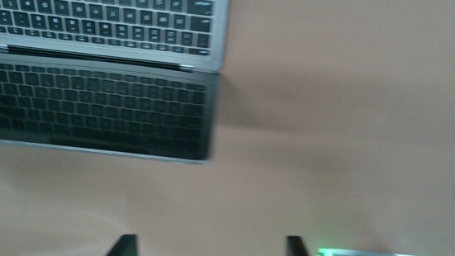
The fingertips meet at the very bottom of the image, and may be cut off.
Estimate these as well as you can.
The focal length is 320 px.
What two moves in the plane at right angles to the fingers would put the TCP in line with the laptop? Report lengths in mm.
Shift it 148 mm to the left and 155 mm up.
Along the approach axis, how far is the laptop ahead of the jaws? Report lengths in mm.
230 mm forward.
